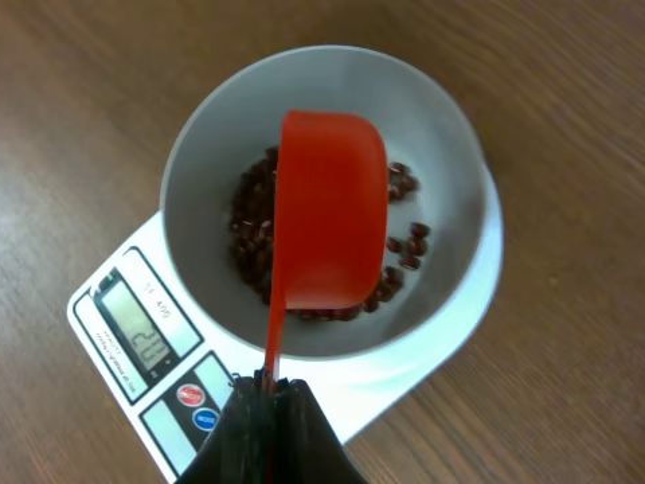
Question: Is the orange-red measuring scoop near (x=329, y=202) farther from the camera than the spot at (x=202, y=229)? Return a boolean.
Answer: False

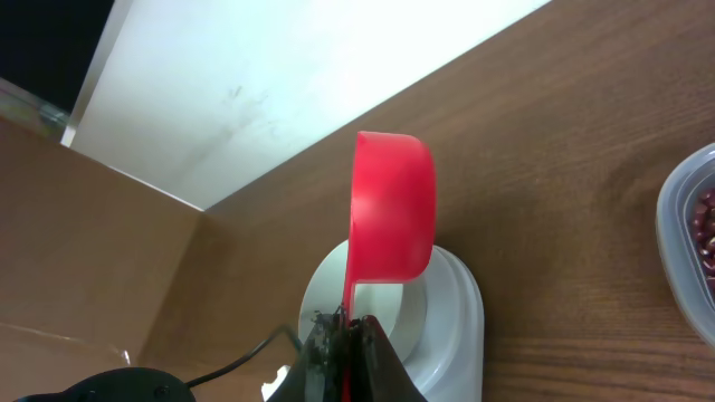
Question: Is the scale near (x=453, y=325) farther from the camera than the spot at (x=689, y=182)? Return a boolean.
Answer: True

